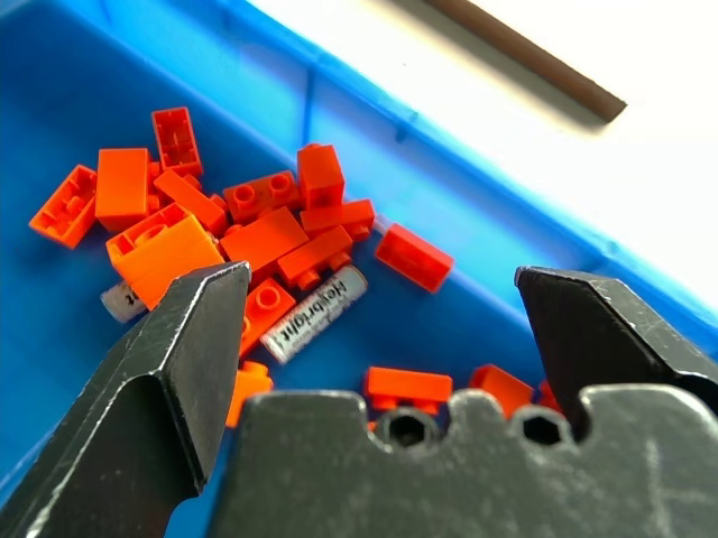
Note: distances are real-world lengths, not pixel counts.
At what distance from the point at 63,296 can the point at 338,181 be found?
119mm

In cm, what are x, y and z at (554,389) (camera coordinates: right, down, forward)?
(4.0, 2.4, 8.6)

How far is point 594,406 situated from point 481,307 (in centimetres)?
14.2

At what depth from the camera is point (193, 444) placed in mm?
64

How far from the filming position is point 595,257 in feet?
0.477

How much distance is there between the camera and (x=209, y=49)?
0.188 m

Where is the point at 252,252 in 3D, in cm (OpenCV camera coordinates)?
(-4.0, -0.6, 17.6)

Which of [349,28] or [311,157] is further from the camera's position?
[349,28]

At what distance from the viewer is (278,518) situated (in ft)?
0.135

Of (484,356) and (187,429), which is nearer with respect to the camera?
(187,429)

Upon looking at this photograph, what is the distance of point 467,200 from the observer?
163 millimetres

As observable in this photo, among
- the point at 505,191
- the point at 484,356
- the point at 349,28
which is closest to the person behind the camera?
the point at 505,191

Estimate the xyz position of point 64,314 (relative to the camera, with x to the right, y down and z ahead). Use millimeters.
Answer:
(-114, 18, 172)

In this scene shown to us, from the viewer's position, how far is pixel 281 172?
0.205 m

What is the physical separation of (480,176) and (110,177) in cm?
14.5

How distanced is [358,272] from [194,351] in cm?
11.9

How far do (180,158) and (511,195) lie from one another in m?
0.140

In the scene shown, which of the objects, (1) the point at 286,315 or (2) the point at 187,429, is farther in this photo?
(1) the point at 286,315

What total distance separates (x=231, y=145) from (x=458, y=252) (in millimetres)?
117

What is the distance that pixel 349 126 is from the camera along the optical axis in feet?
0.566

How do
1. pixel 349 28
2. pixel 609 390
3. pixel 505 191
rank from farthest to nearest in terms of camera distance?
pixel 349 28, pixel 505 191, pixel 609 390

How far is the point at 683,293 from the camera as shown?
14.1 cm

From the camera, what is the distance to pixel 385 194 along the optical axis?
7.46 inches
